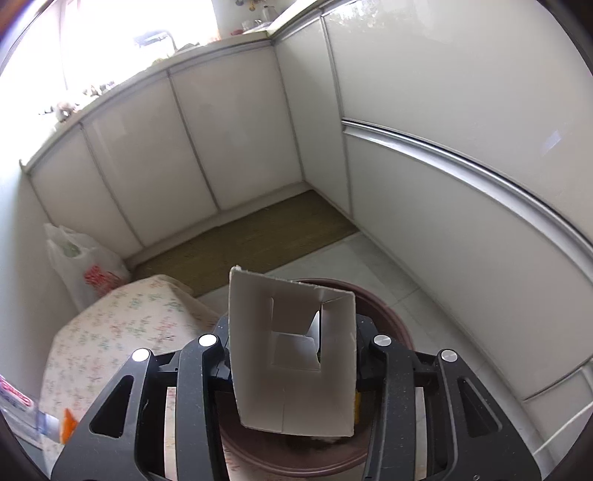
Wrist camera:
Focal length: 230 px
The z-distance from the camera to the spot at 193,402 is 4.7 centimeters.
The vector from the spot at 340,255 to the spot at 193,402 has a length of 70.3 centimeters.
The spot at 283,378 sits 7.5 centimeters from the camera.
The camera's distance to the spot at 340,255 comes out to 72.9 centimeters.
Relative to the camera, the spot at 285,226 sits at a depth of 89.9 centimeters.
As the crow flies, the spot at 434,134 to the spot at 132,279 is 117.6 centimeters.
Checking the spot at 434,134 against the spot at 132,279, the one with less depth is the spot at 434,134.
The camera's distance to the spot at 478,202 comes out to 25.8 centimeters.
